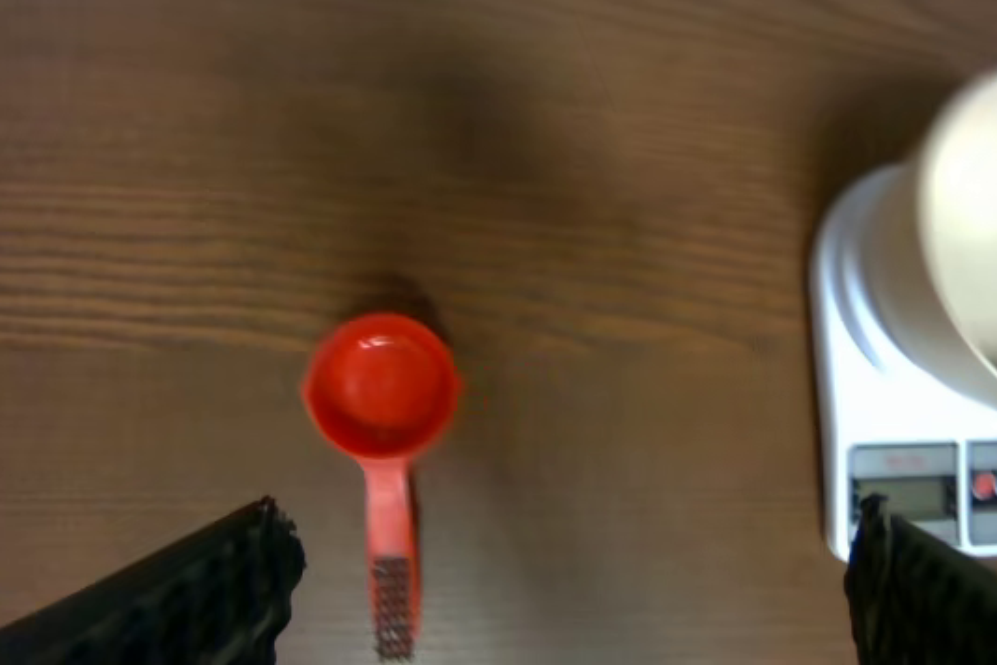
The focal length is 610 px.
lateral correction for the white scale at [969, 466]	Right.
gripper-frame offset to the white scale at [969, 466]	Right: 213 mm, then down: 138 mm, then forward: 190 mm.
